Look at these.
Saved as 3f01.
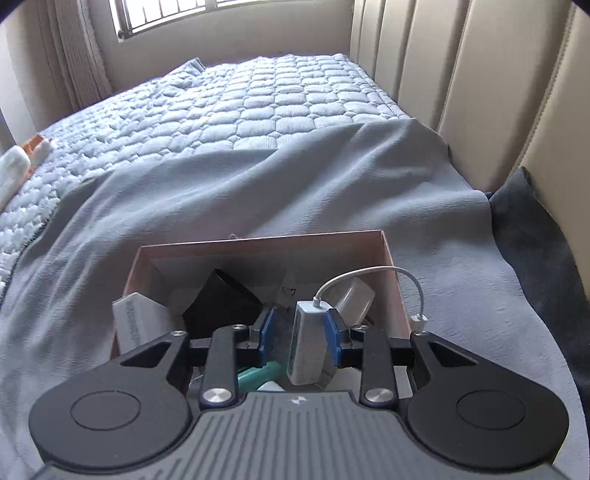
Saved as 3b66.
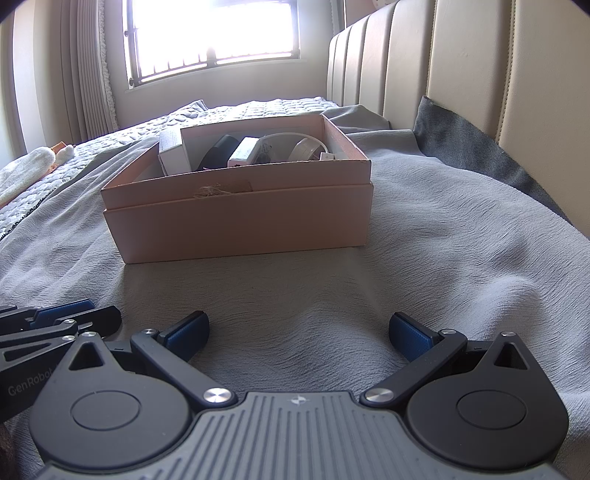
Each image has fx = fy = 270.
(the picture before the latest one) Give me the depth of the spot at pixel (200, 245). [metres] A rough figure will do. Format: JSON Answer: {"estimate_m": 0.20}
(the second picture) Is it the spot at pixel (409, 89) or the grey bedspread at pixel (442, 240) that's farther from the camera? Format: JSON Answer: {"estimate": "spot at pixel (409, 89)"}
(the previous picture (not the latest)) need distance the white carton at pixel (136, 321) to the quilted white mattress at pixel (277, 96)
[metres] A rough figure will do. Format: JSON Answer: {"estimate_m": 0.58}
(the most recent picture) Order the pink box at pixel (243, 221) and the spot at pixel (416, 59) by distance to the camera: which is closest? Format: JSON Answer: {"estimate": "pink box at pixel (243, 221)"}
